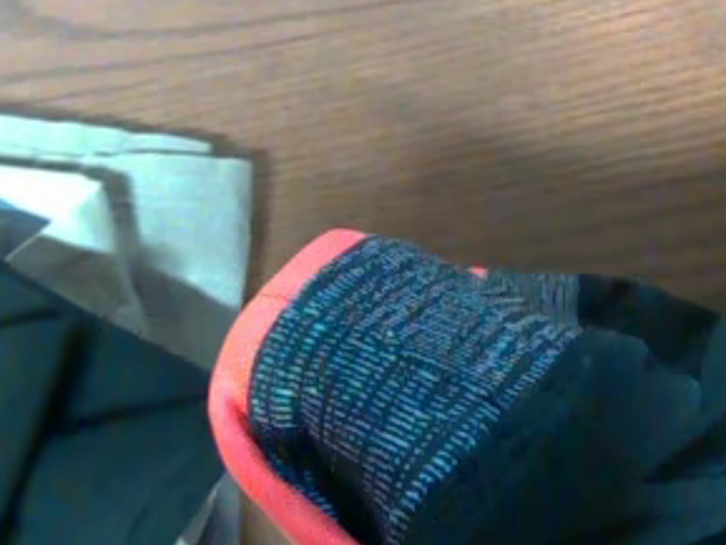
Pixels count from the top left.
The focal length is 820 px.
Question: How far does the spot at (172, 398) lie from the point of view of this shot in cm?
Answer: about 24.3cm

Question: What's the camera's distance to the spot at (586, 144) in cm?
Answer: about 36.1cm

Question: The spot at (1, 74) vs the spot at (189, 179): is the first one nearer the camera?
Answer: no

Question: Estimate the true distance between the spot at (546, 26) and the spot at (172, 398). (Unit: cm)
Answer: about 25.0cm

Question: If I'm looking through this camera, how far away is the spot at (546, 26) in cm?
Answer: about 38.3cm

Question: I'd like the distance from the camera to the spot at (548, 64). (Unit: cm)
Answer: about 37.6cm

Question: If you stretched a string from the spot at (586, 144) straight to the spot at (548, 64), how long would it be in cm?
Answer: about 4.4cm

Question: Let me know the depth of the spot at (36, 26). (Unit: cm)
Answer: about 41.6cm

